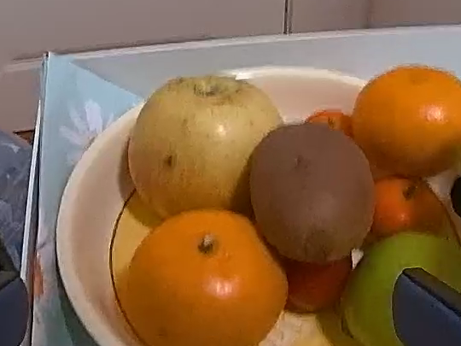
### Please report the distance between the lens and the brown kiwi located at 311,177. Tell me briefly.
232 mm from the camera.

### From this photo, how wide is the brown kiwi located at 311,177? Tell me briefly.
It's about 47 mm across.

